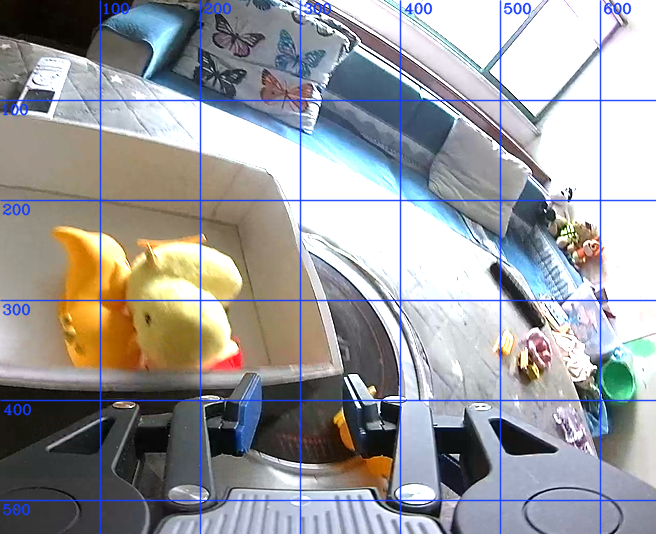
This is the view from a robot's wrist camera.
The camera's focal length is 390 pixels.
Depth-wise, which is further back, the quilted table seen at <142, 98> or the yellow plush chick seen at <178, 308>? The quilted table.
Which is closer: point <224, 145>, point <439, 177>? Point <224, 145>.
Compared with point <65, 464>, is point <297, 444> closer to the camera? No.
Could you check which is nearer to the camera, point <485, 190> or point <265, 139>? Point <265, 139>.
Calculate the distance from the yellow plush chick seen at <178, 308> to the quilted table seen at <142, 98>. 37.0cm.
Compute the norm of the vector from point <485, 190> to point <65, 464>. 210.7cm.
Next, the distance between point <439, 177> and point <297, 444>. 182.1cm.
